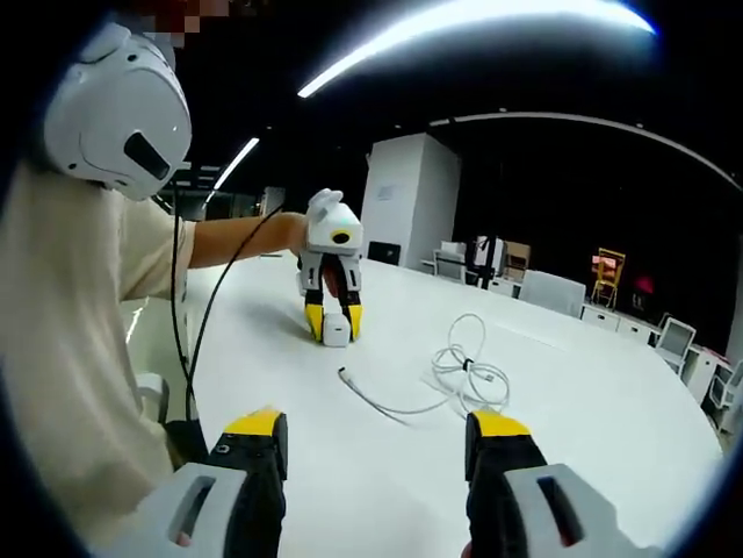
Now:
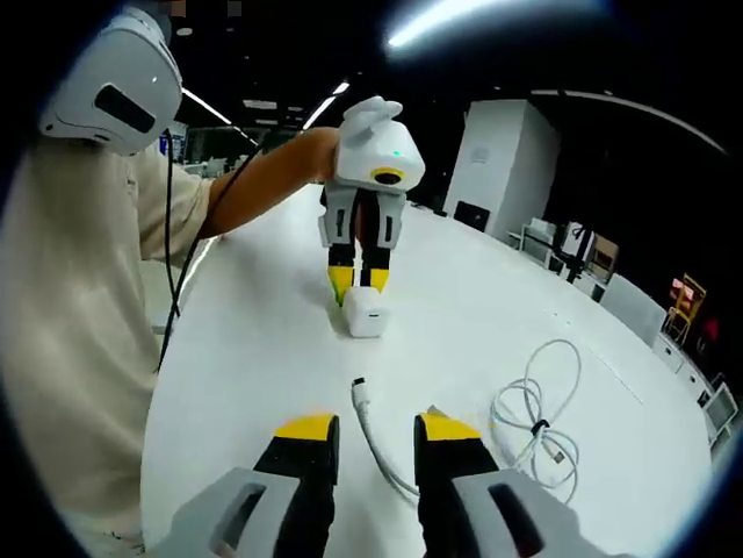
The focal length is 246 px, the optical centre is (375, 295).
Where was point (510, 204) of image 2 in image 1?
[418, 234]
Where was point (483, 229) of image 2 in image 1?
[397, 263]
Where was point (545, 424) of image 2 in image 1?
[469, 361]
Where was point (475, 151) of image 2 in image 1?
[380, 190]
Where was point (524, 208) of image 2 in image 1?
[432, 235]
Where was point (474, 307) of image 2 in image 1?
[403, 318]
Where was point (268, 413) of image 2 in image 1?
[293, 394]
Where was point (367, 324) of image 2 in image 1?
[335, 336]
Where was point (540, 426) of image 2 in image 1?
[466, 363]
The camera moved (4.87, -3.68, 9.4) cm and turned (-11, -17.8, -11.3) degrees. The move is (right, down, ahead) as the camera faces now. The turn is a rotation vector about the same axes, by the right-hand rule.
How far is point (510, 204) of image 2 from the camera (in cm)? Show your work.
Match in image 1: (418, 234)
Lens distortion: too large to triangulate
Estimated depth ≈ 250.3 cm
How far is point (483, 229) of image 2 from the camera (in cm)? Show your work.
Match in image 1: (397, 263)
Lens distortion: too large to triangulate
Estimated depth ≈ 266.6 cm
